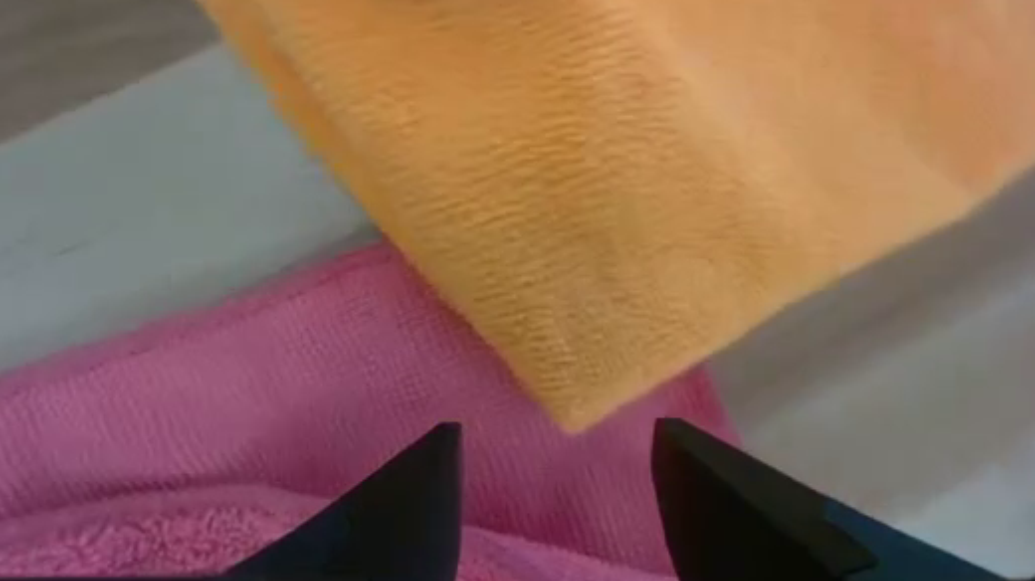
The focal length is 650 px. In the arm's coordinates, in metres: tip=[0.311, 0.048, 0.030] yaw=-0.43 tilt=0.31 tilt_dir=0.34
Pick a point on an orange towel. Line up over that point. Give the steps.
Orange towel: at (637, 148)
Where the gripper would land: (515, 411)
Gap right in the picture ≈ 0.022 m
Gap up in the picture ≈ 0.053 m
Picture right, in the arm's axes = (cos(yaw), sin(yaw)) = (cos(-0.43), sin(-0.43)) = (0.909, -0.417)
Picture up, in the arm's axes = (-sin(yaw), cos(yaw)) = (0.417, 0.909)
Move = gap right * picture right + gap up * picture up = 0.022 * (0.909, -0.417) + 0.053 * (0.417, 0.909) = (0.042, 0.039) m
Target = tip + move = (0.311, 0.048) + (0.042, 0.039) = (0.353, 0.087) m
Distance to move = sqrt(0.042^2 + 0.039^2) = 0.057 m
Lined up before the move (within 0.02 m)? 0.057 >= 0.02, so no
